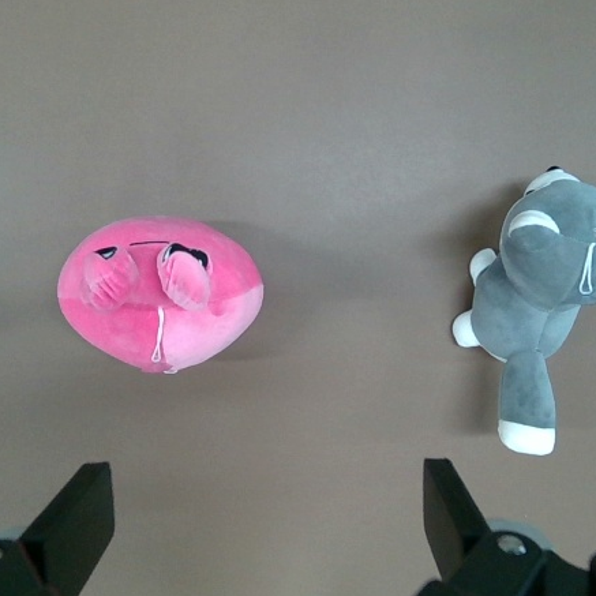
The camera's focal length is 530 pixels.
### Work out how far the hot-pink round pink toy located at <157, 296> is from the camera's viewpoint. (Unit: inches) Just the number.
17.1

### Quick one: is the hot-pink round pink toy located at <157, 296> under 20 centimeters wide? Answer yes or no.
Yes.

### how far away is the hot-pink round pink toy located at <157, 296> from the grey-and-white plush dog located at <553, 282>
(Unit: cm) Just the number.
34.2

